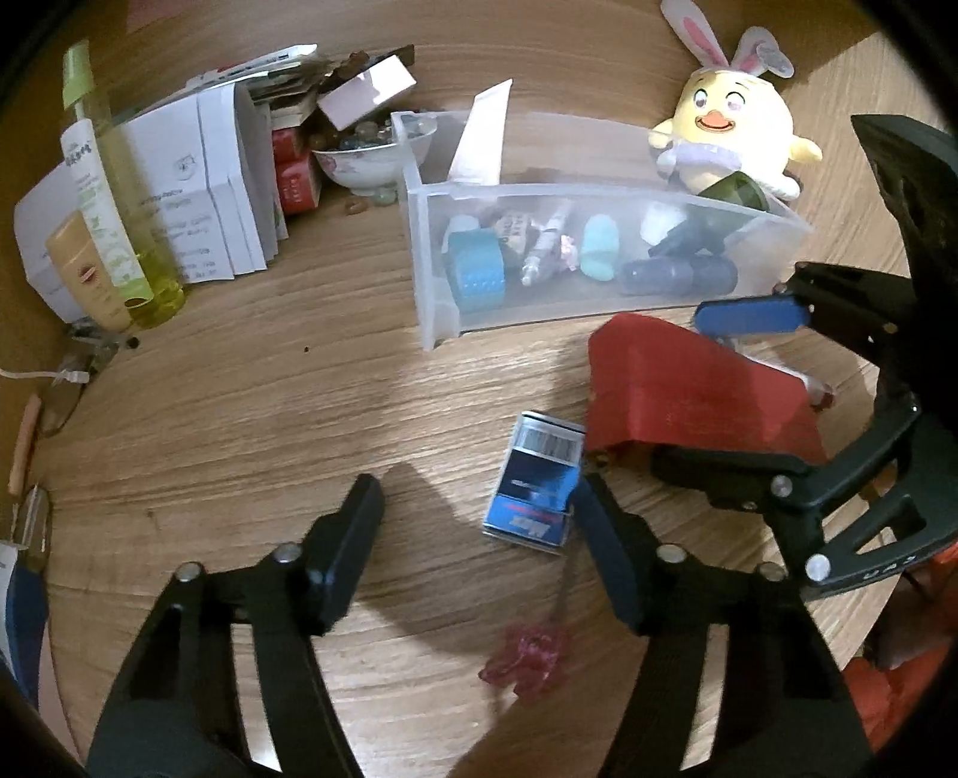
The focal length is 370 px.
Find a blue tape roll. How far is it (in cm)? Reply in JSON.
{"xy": [476, 272], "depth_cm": 14.4}
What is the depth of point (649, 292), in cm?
18.1
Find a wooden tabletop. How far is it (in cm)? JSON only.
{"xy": [239, 419], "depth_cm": 14.2}
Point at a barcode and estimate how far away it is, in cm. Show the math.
Pixel: (549, 443)
Edges: (519, 435), (579, 454)
Span in the image = √((579 - 519)² + (454 - 435)²) = 63 px
True span ≈ 2.3 cm
Depth = focal length · true span / span in the image = 370 · 2.3 / 63 = 13.5 cm
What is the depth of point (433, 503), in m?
0.125
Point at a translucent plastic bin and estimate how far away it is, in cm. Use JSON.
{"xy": [431, 263], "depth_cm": 13.2}
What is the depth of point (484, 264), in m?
0.141
